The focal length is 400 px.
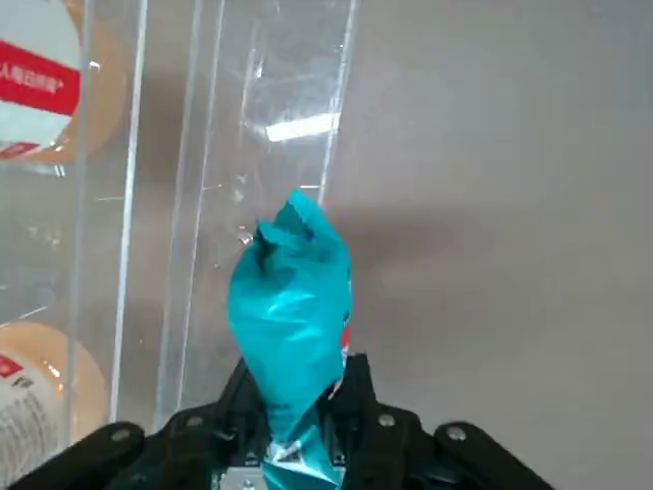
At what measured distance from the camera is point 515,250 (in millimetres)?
225

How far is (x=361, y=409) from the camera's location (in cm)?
11.0

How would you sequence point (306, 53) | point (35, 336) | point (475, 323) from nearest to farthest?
point (35, 336)
point (306, 53)
point (475, 323)

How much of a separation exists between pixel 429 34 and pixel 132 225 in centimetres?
19.9

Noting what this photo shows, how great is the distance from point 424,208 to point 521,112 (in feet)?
0.237

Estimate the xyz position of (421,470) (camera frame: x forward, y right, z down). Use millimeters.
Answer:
(91, 21, 51)

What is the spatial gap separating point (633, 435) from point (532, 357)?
81mm

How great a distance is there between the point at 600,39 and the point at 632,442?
23.6 centimetres

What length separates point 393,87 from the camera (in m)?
0.213

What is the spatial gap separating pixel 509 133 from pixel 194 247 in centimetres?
19.0

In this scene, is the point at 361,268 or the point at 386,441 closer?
the point at 386,441

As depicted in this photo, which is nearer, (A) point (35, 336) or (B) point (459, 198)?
(A) point (35, 336)

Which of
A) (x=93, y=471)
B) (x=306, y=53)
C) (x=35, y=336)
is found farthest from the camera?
(x=306, y=53)

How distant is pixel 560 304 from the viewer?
0.751 feet

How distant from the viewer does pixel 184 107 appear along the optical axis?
0.724ft

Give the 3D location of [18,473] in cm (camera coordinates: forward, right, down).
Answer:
(13.3, -10.5, 7.6)

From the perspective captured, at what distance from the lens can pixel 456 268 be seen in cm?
22.9

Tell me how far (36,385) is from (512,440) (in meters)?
0.255

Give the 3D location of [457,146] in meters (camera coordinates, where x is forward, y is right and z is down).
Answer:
(0.217, 0.071, -0.057)

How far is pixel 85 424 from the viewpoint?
0.165 meters

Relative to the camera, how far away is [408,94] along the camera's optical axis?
0.701 ft

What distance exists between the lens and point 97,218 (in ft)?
0.769

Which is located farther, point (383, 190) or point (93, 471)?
point (383, 190)
